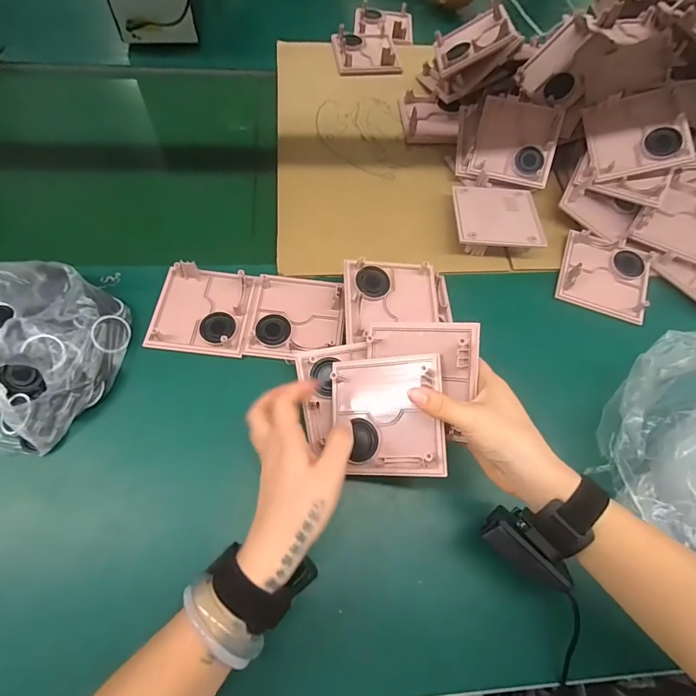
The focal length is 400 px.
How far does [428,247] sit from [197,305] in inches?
11.80

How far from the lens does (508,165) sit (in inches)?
21.83

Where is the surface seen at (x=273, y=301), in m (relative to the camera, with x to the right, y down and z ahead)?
(-0.088, -0.054, 0.473)

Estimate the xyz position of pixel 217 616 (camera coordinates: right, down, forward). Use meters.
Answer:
(-0.086, 0.177, 0.265)

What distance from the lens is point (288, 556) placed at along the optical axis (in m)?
0.275

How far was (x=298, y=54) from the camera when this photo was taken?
0.688 meters

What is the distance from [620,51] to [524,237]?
296mm

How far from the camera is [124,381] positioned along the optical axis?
1.403ft

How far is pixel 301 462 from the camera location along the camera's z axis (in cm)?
29.8

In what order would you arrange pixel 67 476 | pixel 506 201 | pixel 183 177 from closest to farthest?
pixel 67 476, pixel 506 201, pixel 183 177

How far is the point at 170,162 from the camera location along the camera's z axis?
0.584m

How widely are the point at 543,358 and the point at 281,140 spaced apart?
48.8 cm

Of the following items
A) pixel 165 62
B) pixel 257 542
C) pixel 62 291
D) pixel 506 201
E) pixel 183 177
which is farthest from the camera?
pixel 165 62

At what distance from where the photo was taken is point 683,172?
56.0 cm

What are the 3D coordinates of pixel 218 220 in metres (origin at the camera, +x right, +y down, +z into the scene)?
(-0.205, -0.203, 0.638)

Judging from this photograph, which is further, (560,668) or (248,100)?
(248,100)

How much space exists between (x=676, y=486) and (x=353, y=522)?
29.7 centimetres

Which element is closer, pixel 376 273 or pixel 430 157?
pixel 376 273

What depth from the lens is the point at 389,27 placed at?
28.76 inches

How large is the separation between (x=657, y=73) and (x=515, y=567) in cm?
63.9

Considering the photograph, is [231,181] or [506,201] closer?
[506,201]

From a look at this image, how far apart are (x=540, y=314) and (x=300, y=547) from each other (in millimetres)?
431

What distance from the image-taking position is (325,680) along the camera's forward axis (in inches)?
12.85
